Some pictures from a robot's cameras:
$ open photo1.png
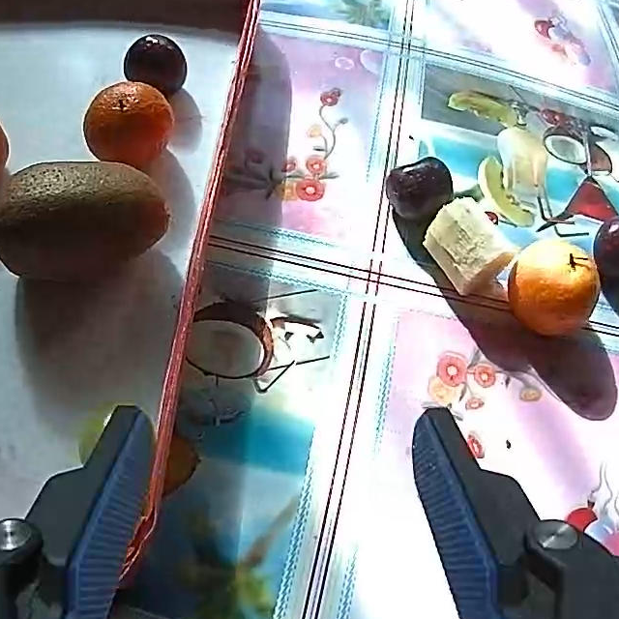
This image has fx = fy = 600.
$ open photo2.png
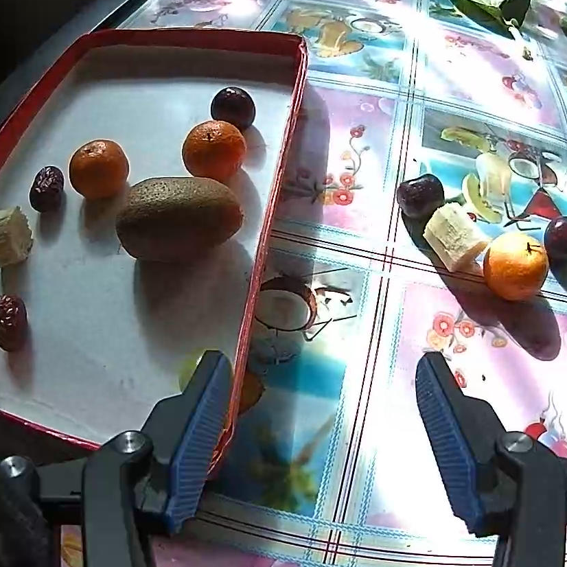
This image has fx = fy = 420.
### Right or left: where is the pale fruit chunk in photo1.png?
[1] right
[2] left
1

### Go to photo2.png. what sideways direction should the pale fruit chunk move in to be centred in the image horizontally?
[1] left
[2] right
1

